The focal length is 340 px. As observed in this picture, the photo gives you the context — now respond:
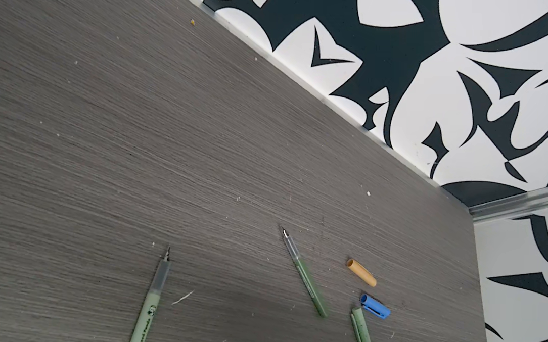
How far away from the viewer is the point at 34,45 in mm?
316

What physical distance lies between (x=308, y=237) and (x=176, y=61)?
0.262 m

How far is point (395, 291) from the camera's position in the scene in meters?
0.536

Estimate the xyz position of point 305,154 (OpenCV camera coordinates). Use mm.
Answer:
(47, -21, 500)

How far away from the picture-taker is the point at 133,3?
39.9cm

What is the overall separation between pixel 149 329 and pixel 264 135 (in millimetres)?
263

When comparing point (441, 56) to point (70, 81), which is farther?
point (441, 56)

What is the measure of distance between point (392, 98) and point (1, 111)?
0.534m

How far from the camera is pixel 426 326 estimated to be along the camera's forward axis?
1.837 ft

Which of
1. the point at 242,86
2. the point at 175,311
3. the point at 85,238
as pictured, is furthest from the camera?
the point at 242,86

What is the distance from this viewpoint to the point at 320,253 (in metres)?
0.457

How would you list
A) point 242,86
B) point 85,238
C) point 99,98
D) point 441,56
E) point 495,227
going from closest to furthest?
1. point 85,238
2. point 99,98
3. point 242,86
4. point 441,56
5. point 495,227

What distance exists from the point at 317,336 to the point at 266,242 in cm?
13.0

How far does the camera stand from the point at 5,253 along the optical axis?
0.251 meters

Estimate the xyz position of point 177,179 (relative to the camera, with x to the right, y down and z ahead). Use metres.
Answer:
(-0.102, 0.010, 0.360)

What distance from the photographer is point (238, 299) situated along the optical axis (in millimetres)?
357

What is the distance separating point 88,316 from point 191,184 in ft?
0.504

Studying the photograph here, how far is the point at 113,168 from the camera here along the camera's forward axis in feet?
1.056

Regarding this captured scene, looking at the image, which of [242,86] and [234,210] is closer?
[234,210]

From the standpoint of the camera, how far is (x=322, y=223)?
478mm

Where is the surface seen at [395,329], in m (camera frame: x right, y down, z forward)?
(0.190, 0.232, 0.507)

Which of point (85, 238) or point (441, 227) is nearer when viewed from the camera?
point (85, 238)

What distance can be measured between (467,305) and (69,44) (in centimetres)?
77.8
